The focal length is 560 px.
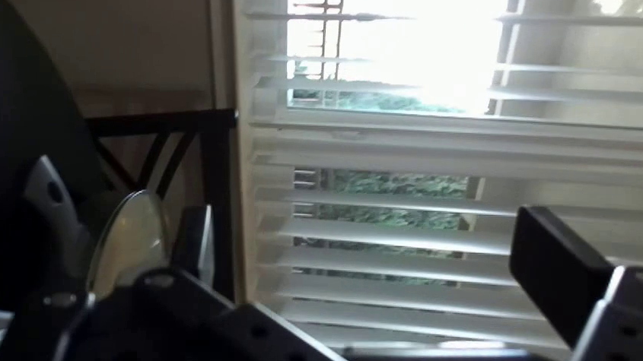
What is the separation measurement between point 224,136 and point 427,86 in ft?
1.190

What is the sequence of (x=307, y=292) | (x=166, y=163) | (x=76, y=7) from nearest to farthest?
(x=76, y=7), (x=166, y=163), (x=307, y=292)

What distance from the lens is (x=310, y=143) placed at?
1086 mm

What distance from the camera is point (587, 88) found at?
99.2 cm

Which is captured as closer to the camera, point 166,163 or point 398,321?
point 166,163

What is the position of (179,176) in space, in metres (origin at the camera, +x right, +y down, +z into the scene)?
(-0.259, -0.007, 0.992)

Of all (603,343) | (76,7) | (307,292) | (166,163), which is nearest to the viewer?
(603,343)

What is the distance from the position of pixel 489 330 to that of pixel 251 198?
1.968 feet

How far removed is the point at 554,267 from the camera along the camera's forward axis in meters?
0.145

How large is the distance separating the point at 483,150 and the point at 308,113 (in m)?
0.333

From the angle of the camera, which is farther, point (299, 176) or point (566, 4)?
point (299, 176)

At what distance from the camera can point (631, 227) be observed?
1.126 metres

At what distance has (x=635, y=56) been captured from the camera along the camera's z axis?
94.8 cm

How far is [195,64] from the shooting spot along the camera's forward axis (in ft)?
3.004

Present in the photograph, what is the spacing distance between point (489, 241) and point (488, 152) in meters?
0.185

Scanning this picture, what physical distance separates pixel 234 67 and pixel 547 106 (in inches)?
21.81

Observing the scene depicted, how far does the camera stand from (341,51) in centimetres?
96.4

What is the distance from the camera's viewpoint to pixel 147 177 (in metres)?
0.955

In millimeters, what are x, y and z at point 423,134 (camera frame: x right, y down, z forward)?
(190, -86, 1081)

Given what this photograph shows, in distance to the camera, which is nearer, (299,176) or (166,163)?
(166,163)

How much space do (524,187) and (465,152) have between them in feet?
0.456

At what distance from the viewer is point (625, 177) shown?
106.6cm

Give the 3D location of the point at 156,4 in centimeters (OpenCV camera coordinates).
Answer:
(-26.2, -27.9, 86.0)
